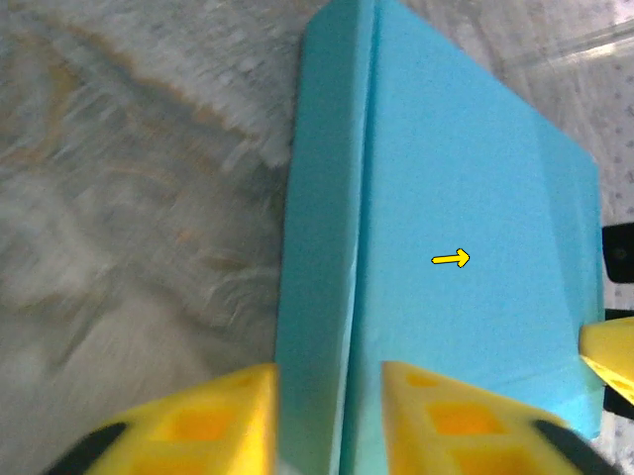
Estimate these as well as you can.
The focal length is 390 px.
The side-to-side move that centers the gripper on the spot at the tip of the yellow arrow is 4.8 centimetres right.
